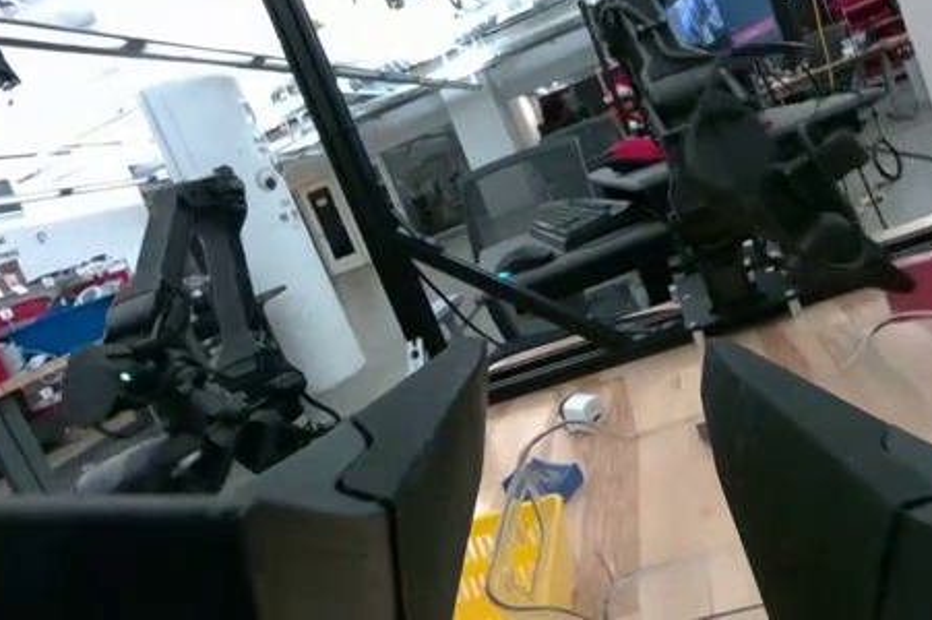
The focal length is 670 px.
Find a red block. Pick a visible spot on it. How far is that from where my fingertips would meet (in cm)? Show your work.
Where the fingertips would meet: pixel (598, 366), depth ≈ 10.9 cm
Red block: pixel (930, 267), depth ≈ 55.2 cm
Forward = object depth - fingertip depth = 55.2 - 10.9 = 44.3 cm
Right of the fingertips ≈ 31.8 cm
Down from the fingertips ≈ -0.6 cm
Total distance = √(forward² + right² + down²) = √(44.3² + 31.8² + (-0.6)²) = 54.5 cm
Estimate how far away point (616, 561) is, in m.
0.440
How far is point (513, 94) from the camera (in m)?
5.182
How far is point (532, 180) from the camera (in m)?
2.394
